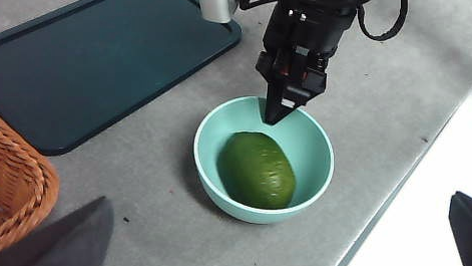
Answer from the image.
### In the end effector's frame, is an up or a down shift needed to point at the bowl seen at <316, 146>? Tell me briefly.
Move the gripper down.

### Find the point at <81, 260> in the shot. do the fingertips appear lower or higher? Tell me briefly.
In the shot, the fingertips appear higher than the point at <81, 260>.

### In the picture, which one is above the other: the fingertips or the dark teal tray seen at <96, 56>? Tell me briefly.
The dark teal tray seen at <96, 56> appears above the fingertips in the picture.

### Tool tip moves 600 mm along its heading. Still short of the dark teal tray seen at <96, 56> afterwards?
No.

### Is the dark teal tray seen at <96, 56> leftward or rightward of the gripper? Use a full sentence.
With the gripper as reference, the dark teal tray seen at <96, 56> sits to the left.

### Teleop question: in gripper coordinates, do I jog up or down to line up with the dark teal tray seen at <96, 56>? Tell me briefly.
You'd move down.

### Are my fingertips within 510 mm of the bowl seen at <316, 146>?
Yes.

